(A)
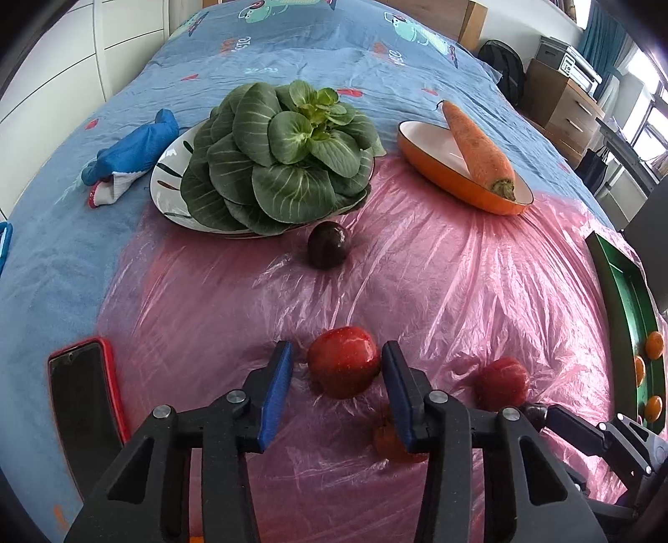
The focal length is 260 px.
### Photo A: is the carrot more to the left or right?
right

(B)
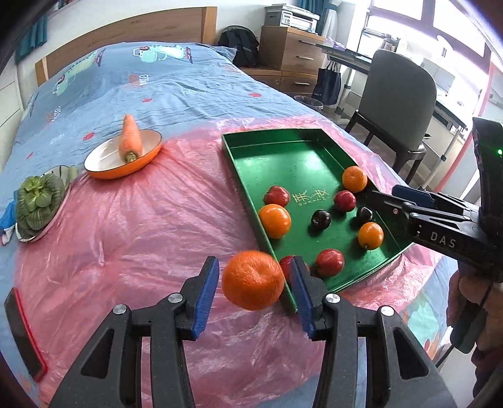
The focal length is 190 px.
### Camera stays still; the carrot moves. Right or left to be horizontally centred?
right

